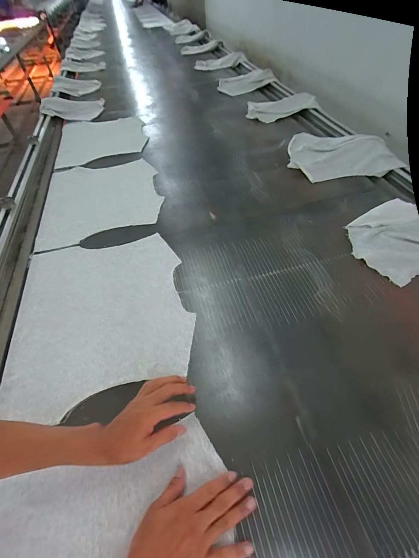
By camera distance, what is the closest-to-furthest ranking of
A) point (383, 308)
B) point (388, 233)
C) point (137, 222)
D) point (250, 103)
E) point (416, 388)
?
1. point (416, 388)
2. point (383, 308)
3. point (388, 233)
4. point (137, 222)
5. point (250, 103)

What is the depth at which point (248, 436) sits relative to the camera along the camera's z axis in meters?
0.443

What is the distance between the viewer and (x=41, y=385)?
515 millimetres

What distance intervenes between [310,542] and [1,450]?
0.432 metres

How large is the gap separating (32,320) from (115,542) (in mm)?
465

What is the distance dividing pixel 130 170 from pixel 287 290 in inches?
30.56

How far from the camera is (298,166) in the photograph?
0.944 m

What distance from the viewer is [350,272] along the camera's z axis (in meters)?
0.640

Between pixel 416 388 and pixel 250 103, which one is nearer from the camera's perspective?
pixel 416 388

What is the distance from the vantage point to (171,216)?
33.00 inches

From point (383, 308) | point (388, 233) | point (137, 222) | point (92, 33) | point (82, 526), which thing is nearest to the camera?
point (82, 526)

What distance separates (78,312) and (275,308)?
1.516 ft

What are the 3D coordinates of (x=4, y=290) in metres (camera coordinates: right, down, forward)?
(-0.522, 0.030, 0.666)

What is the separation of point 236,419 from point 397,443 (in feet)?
0.843

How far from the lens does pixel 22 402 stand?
1.636ft

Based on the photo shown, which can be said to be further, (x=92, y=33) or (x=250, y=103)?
(x=92, y=33)

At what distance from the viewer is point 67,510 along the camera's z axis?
394mm

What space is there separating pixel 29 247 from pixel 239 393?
2.393 feet

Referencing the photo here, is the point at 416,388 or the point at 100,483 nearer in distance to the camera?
the point at 100,483

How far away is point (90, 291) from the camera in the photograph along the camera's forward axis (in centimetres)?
66.0

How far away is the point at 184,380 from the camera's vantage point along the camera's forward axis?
47.1cm

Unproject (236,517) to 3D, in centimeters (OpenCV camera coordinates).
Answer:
(3.7, 33.5, 36.7)

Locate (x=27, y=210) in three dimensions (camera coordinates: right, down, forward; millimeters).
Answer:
(-612, -229, 881)
